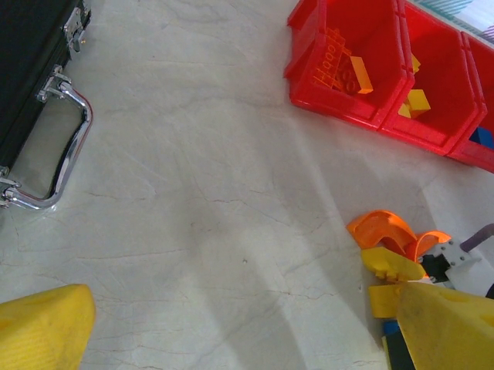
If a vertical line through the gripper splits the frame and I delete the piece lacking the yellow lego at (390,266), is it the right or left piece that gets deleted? left
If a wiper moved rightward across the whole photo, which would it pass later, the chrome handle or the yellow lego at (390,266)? the yellow lego
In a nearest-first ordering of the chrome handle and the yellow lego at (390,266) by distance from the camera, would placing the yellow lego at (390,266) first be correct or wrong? wrong
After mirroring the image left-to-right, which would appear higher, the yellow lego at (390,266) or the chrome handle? the chrome handle
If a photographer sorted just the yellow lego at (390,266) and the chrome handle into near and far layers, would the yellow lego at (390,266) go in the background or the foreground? the background
